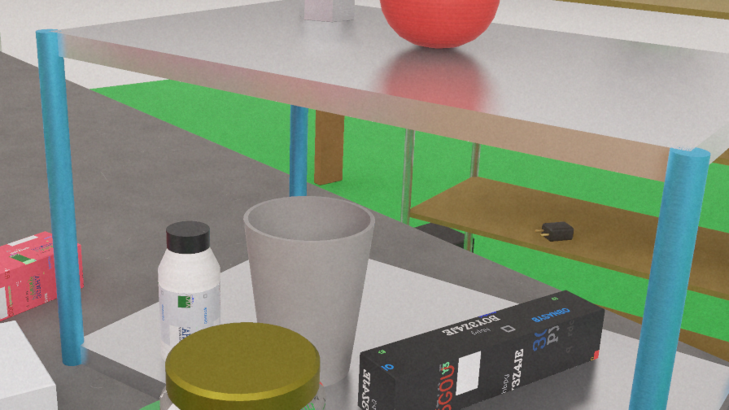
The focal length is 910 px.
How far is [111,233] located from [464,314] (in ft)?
1.264

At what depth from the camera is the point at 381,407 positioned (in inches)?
23.07

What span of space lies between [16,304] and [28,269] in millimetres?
30

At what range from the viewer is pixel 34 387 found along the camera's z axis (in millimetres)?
545

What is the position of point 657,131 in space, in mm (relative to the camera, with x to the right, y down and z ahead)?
(133, -33, 416)

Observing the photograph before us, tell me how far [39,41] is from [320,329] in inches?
10.39

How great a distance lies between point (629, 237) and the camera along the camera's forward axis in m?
1.636

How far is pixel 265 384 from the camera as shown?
0.373 metres

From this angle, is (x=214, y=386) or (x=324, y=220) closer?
(x=214, y=386)

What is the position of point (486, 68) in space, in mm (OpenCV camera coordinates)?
(72, -80, 539)

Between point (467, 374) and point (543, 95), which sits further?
point (467, 374)

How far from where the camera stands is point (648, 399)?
41.8 centimetres

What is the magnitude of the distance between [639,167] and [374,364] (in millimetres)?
246

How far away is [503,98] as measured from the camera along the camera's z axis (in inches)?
18.34

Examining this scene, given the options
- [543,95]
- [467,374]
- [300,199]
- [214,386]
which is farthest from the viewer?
[300,199]

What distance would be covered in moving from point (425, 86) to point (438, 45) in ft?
0.339

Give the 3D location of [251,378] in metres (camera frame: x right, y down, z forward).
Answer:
(-0.046, 0.072, 0.377)

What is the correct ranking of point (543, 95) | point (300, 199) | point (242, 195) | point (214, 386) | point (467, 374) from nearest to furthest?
point (214, 386) → point (543, 95) → point (467, 374) → point (300, 199) → point (242, 195)

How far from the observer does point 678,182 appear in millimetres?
384

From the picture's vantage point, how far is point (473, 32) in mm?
575

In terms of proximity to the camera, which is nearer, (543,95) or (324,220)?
(543,95)

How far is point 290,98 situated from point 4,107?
1.011 meters

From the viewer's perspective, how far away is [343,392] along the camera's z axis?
2.056 feet
